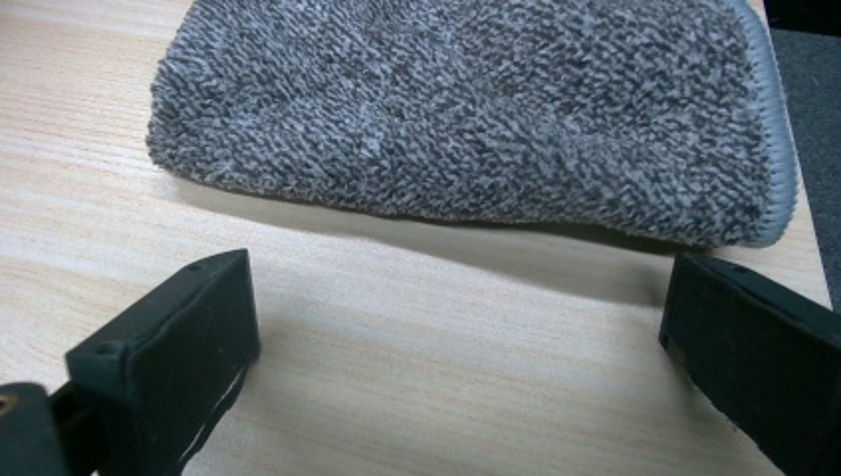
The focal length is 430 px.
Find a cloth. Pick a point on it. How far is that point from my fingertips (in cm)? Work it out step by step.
Where the fingertips would meet: at (453, 262), depth ≈ 11.2 cm
Cloth: at (467, 110), depth ≈ 9.9 cm
Forward = object depth - fingertip depth = 9.9 - 11.2 = -1.3 cm
Right of the fingertips ≈ 0.2 cm
Down from the fingertips ≈ -3.6 cm
Total distance = sqrt(forward^2 + right^2 + down^2) = sqrt((-1.3)^2 + 0.2^2 + (-3.6)^2) = 3.8 cm
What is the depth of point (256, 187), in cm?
10.9
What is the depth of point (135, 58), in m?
0.139
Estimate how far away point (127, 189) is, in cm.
11.6
